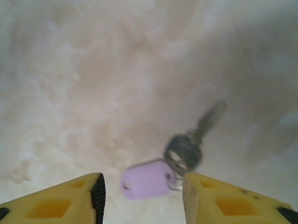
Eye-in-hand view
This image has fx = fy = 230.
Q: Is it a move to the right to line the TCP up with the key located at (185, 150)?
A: yes
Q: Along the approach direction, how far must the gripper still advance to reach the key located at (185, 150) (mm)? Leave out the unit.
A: 46
